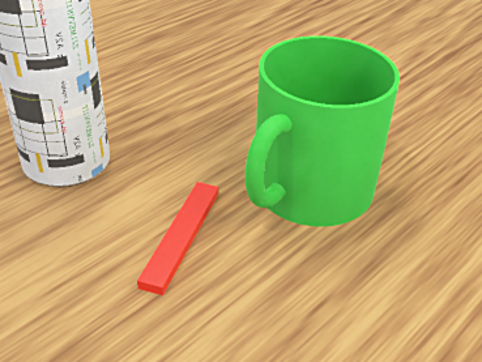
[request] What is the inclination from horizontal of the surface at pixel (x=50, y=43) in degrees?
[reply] 90°
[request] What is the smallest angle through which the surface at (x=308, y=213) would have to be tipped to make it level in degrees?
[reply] 89°
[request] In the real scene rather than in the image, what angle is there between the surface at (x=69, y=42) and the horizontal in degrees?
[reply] 90°
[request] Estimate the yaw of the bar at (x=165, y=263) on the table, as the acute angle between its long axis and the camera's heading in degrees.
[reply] 17°
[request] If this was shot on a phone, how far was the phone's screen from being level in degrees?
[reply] 50°
